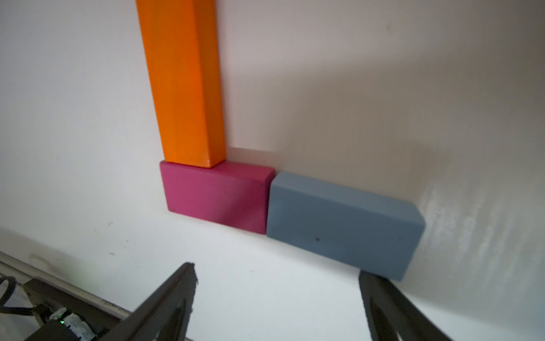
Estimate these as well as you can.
Which vertical way does the arm shift, in its camera's picture, to aim straight at the orange bar at pixel column 182, row 83?
(A) down
(B) up
(B)
Do you know how far the fingertips are from the grey-blue block at pixel column 342, row 220?
(A) 1.7 inches
(B) 5.9 inches
(C) 0.9 inches
(D) 3.2 inches
(A)
How far must the arm move sideways so the gripper is aligned with the magenta block at pixel column 215, row 198?
(A) left: 1.2 inches
(B) right: 1.2 inches
(A)
